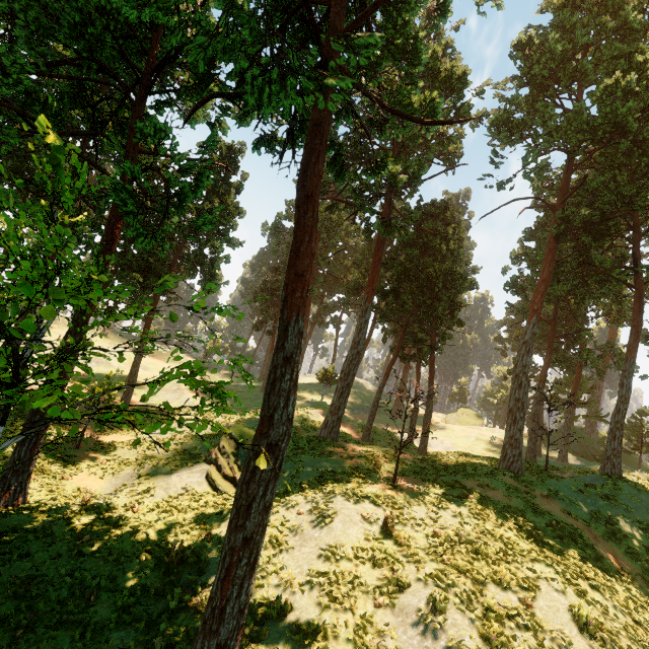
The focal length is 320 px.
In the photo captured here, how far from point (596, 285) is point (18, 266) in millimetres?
37489

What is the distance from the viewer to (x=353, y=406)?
1972 inches

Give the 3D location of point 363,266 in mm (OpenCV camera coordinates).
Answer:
(5151, -7693, 42812)

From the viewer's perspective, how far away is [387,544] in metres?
12.0

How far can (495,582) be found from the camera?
33.0ft

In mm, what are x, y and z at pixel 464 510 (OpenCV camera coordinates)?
(6036, 7997, 13945)

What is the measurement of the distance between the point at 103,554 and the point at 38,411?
7598mm

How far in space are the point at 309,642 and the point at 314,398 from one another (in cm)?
4228

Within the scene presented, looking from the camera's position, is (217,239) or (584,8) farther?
(217,239)

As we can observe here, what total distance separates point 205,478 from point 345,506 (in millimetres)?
7378

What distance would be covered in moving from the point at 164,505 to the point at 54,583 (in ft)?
14.6

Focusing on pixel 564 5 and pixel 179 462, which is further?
pixel 564 5

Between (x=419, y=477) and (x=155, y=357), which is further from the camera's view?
(x=155, y=357)

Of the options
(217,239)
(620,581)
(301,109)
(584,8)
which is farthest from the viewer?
(217,239)

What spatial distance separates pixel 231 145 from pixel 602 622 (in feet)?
136

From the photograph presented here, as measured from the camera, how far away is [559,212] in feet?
80.0

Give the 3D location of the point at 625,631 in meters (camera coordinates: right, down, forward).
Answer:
(9.21, 9.40, 9.95)

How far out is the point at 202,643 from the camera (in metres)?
7.15

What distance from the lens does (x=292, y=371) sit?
8148 millimetres

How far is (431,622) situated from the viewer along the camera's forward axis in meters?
8.89

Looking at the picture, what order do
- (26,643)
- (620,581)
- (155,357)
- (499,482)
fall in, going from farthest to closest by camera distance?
(155,357) → (499,482) → (620,581) → (26,643)

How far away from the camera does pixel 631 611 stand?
1072 cm

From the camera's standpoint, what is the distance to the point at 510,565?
1095 cm
